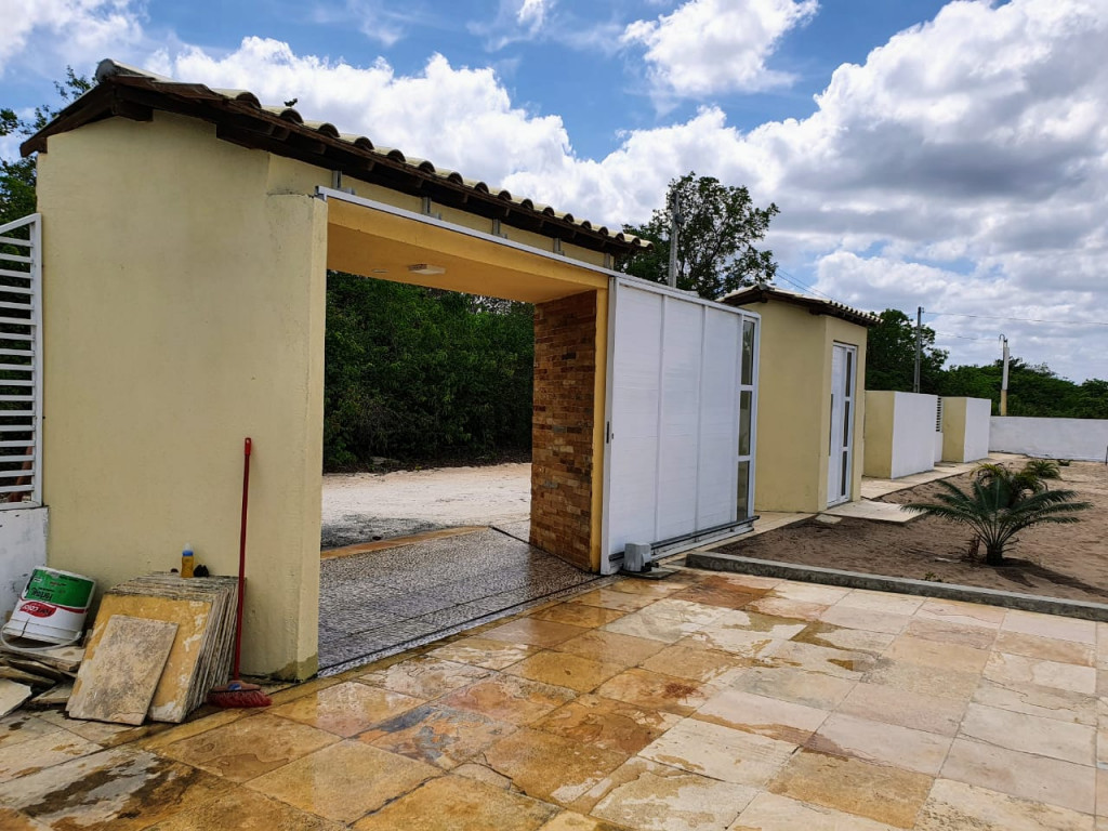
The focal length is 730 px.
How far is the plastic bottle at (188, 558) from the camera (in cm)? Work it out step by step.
Edges: (188, 543), (185, 578)
Actual size ≈ 20.4 cm
Size in the image = sqrt((188 - 185)^2 + (578 - 543)^2) = 35 px
Depth = focal length * actual size / size in the image = 730 * 20.4 / 35 = 425.5 cm
